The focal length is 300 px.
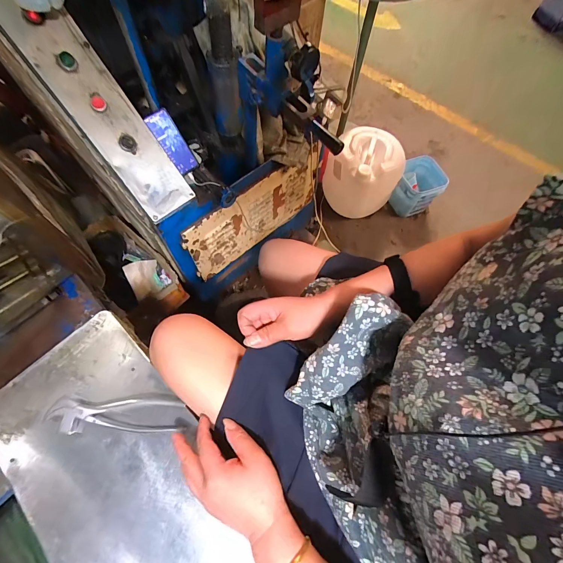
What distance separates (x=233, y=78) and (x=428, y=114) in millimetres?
1946

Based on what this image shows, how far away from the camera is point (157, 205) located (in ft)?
2.425

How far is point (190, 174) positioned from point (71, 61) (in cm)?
32.0

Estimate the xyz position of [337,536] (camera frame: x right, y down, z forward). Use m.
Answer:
(0.062, 0.280, 0.329)

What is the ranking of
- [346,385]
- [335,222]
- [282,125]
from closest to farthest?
[346,385] < [282,125] < [335,222]

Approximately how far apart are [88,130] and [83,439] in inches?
24.31

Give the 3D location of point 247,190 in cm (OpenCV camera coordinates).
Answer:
(-10.3, -27.8, 91.5)

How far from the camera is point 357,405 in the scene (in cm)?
33.8

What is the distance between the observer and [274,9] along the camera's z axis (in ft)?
1.529

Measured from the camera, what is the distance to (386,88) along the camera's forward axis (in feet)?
7.055

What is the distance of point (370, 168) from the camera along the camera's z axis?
4.171ft

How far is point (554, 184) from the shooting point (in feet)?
0.672

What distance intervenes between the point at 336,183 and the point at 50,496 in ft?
4.337

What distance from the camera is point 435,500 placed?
0.605 feet

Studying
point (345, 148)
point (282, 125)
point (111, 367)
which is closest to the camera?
point (111, 367)

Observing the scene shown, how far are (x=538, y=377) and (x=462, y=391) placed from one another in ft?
0.151

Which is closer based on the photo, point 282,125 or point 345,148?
point 282,125

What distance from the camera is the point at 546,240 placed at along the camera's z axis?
20.5 centimetres

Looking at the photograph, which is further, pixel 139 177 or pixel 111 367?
pixel 139 177

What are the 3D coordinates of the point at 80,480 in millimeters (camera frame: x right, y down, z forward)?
(-271, 268, 405)

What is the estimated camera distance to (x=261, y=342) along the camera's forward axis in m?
0.389

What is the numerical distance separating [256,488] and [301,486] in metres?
0.062

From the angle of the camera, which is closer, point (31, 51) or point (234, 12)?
point (31, 51)
